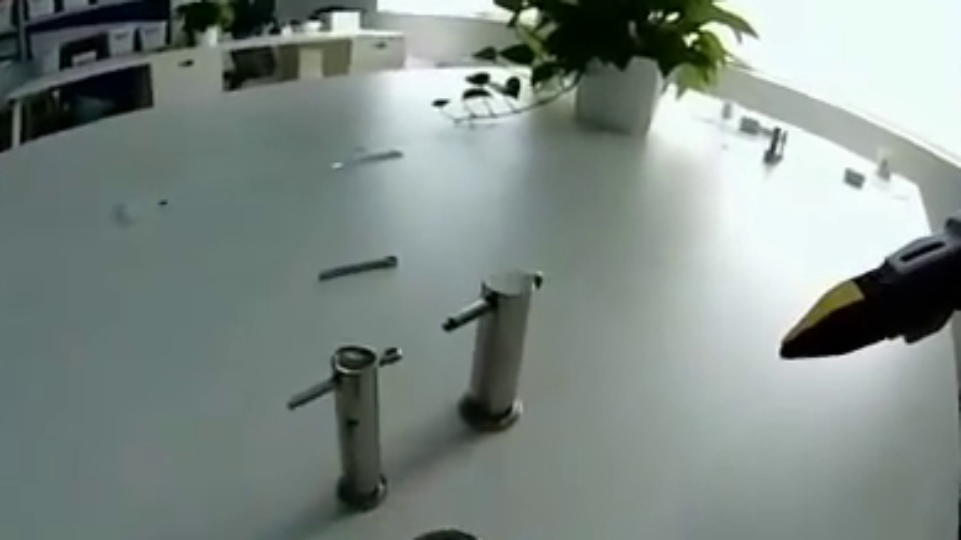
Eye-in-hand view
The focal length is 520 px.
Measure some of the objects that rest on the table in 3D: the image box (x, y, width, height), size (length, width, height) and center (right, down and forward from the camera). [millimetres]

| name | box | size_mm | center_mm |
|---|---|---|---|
| metal cylinder | [330, 345, 57, 165] | [14, 13, 64] | [-40, 54, 159] |

